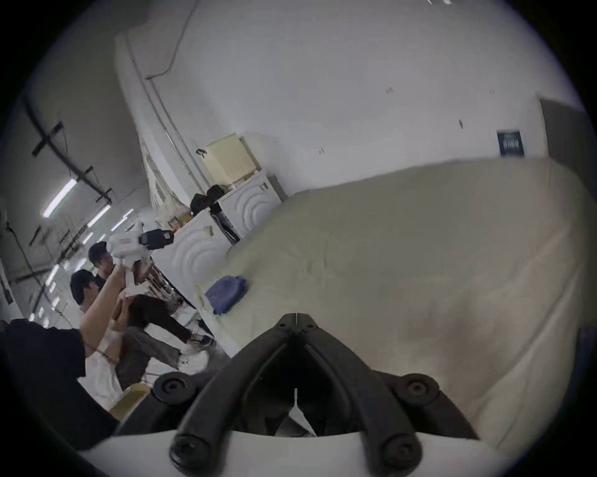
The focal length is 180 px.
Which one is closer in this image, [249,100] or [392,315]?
[392,315]

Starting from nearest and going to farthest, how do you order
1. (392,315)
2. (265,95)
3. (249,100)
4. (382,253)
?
1. (392,315)
2. (382,253)
3. (265,95)
4. (249,100)

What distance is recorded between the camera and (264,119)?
1.289m

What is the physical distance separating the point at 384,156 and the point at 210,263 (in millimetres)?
1422

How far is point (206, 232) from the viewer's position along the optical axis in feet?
3.947

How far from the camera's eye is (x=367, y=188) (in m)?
0.894

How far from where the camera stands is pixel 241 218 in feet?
4.589

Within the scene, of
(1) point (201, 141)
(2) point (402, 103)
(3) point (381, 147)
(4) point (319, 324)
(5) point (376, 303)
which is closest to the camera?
(5) point (376, 303)

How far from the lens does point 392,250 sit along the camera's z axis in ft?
1.457

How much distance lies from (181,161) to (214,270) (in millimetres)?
1618

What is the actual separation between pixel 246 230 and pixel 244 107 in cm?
116.3

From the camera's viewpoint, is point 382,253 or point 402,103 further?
point 402,103

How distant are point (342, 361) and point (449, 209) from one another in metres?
0.611

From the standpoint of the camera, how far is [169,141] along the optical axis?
157.5 cm

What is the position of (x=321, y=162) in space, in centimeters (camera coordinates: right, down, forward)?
(18.1, -59.5, 128.1)

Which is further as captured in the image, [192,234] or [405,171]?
[192,234]

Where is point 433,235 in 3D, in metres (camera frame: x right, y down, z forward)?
(0.372, -0.009, 0.394)

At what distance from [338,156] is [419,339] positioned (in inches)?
47.79

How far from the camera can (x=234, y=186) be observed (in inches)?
59.01

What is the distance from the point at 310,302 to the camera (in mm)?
450

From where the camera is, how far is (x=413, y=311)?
284mm

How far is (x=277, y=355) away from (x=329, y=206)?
0.908 meters

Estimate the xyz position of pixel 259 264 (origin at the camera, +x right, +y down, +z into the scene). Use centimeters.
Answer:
(-17.3, 11.5, 76.8)
